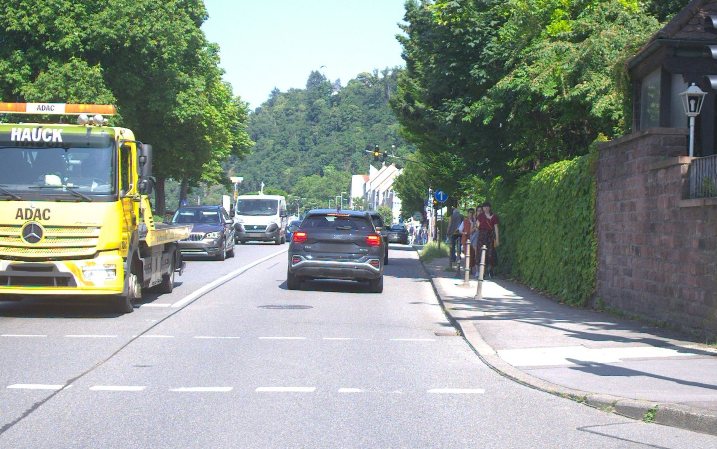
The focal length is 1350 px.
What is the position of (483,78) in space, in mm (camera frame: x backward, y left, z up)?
(-28734, -2663, 3076)

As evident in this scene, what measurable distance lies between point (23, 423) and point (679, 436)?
14.5 ft

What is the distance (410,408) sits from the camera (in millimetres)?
10029

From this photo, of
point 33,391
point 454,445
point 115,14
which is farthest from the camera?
point 115,14

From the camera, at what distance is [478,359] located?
1354 cm

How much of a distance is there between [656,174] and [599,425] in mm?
8725

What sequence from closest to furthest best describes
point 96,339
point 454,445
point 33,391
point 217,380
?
1. point 454,445
2. point 33,391
3. point 217,380
4. point 96,339

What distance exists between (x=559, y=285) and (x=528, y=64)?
19.1 ft

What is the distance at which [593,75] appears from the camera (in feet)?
84.1

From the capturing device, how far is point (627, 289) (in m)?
18.9

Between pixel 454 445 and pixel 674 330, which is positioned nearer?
pixel 454 445

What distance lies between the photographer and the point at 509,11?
2873 centimetres

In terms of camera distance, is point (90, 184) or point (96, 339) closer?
point (96, 339)

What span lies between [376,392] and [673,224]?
659 cm

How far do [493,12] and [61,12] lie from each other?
114ft

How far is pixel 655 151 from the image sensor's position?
1732 centimetres

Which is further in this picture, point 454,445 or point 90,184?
point 90,184

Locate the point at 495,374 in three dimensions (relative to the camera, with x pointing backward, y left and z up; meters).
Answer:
(-12.22, -1.23, -1.35)

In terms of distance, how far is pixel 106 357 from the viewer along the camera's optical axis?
528 inches

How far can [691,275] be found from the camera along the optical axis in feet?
50.4

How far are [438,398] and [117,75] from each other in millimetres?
55376

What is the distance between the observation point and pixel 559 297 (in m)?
23.2

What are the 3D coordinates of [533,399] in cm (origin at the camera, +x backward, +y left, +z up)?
(-1049, -135, -134)
